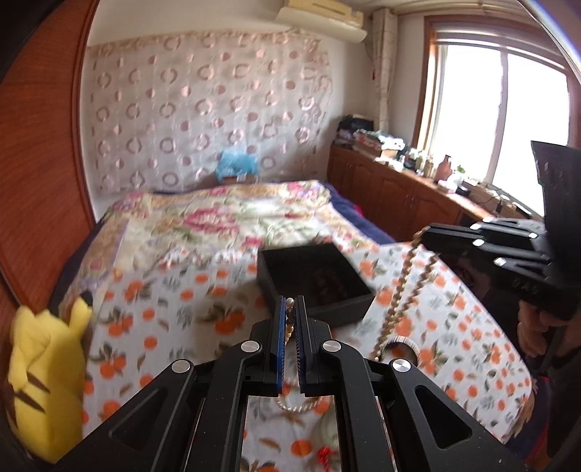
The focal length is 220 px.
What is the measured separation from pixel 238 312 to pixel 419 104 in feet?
7.119

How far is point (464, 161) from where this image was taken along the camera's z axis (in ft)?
4.291

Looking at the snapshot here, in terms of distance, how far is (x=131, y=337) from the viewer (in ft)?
0.738

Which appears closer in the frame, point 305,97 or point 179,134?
point 179,134

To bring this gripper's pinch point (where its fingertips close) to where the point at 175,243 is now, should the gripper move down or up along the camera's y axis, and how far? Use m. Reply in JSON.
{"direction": "up", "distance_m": 0.049}

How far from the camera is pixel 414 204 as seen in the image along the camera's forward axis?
4.540ft

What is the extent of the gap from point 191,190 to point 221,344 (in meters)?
1.977

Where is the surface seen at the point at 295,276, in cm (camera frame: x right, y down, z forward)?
(0.8, 4.7, 35.4)

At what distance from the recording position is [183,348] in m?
0.234

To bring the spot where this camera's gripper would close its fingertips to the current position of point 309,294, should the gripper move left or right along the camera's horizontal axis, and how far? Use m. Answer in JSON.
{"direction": "right", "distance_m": 0.029}

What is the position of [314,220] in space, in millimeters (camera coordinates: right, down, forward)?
(125, -140, 1156)

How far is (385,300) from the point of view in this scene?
337 mm

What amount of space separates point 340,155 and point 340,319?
2.102m

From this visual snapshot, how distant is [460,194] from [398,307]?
1458 mm

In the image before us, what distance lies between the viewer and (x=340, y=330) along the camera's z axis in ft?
0.935

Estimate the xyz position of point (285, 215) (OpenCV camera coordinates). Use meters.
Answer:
(-0.022, -0.167, 1.163)

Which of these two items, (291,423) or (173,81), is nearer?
(291,423)

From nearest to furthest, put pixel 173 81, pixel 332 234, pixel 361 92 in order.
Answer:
1. pixel 332 234
2. pixel 173 81
3. pixel 361 92

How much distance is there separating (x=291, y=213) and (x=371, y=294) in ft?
3.118

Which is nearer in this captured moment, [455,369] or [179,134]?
[455,369]

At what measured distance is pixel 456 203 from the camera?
1062mm

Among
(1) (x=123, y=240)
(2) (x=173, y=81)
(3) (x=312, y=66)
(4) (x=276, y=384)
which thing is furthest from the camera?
(3) (x=312, y=66)

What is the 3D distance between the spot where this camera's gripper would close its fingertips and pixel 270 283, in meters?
0.145

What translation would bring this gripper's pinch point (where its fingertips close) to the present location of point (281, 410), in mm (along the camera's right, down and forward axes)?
(-8, 137, 60)

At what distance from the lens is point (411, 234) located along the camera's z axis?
1456 mm

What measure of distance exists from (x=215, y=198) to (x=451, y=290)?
1.241m

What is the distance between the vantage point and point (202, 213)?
3.643ft
